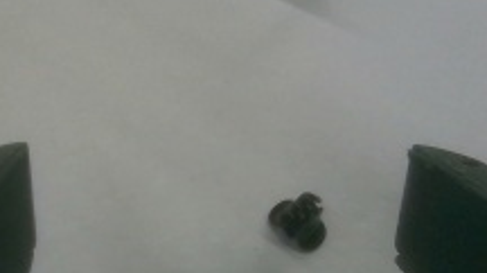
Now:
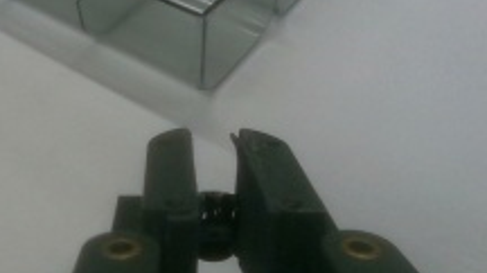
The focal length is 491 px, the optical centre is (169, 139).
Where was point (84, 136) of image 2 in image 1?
[201, 9]
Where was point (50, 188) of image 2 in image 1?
[173, 49]
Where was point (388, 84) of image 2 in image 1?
out of view
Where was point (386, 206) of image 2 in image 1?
out of view
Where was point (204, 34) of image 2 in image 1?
out of view
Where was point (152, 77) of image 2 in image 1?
out of view
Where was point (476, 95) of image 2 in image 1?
out of view
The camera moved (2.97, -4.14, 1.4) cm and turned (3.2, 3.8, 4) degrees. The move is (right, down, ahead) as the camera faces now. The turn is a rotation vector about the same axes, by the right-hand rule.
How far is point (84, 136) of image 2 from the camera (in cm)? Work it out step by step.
Match in image 1: (201, 9)
Lens distortion: small
Without the rotation = (201, 9) rotated by (-3.2, -3.8, -4) degrees = (160, 37)
Shift in y = 37 - 136 = -99 px
Pixels from centre = 37 - 139 = -102 px
Depth = (focal length * move down - pixels from centre * move ahead) / shift = (491 * (-4.14) - (-102) * 1.4) / (-99) = (-2032.74 - (-142.8)) / (-99) = -1889.94 / (-99) = 19.1 cm
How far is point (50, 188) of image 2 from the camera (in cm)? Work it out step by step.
Match in image 1: (173, 49)
Lens distortion: small
Without the rotation = (173, 49) rotated by (-3.2, -3.8, -4) degrees = (135, 78)
Shift in y = 78 - 188 = -110 px
Pixels from centre = 78 - 139 = -61 px
Depth = (focal length * move down - pixels from centre * move ahead) / shift = (491 * (-4.14) - (-61) * 1.4) / (-110) = (-2032.74 - (-85.4)) / (-110) = -1947.34 / (-110) = 17.7 cm
